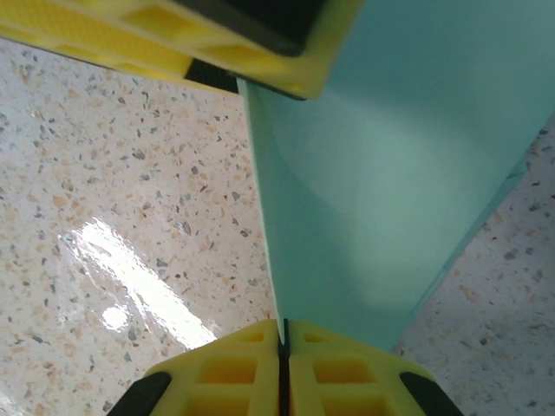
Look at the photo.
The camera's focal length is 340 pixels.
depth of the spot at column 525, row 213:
10.3 cm.
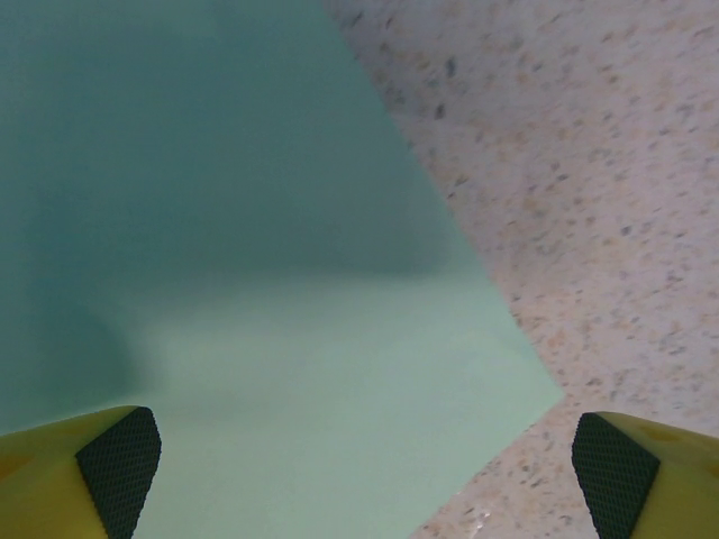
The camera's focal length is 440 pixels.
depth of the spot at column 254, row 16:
9.9 cm.
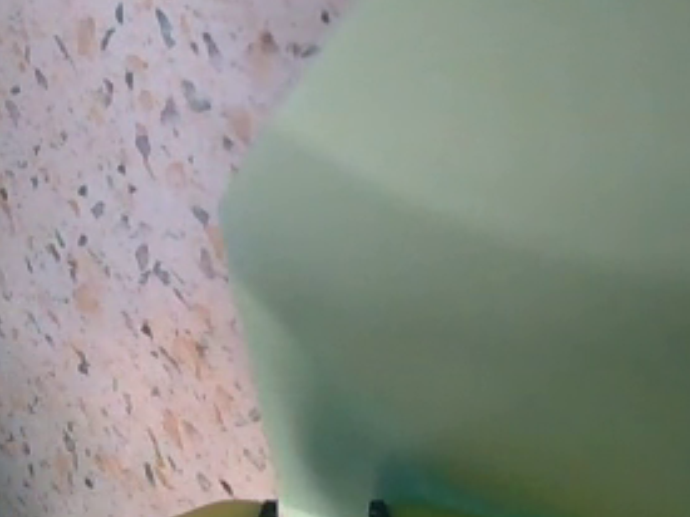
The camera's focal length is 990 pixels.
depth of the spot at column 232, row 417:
11.1 cm.
